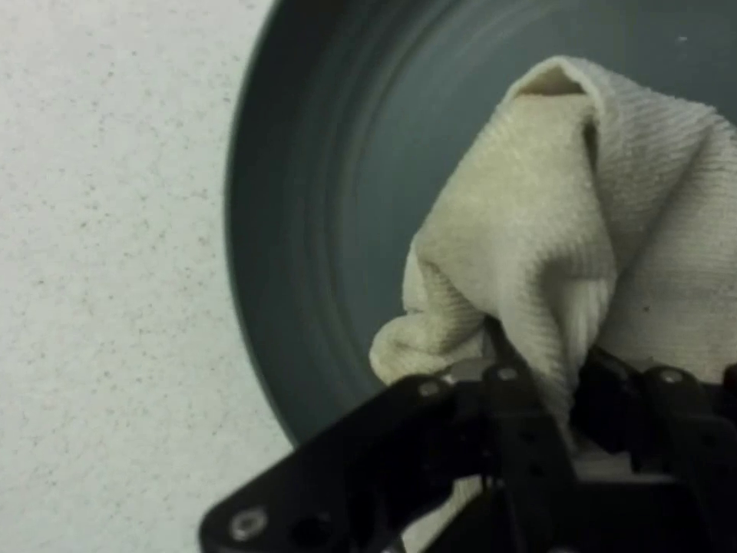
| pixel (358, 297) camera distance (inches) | 8 |
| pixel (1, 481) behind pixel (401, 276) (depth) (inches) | 4 |
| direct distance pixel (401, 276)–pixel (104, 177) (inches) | 5 |
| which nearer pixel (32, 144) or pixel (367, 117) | pixel (367, 117) |
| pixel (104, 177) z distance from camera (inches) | 10 |
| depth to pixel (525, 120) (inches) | 6 |
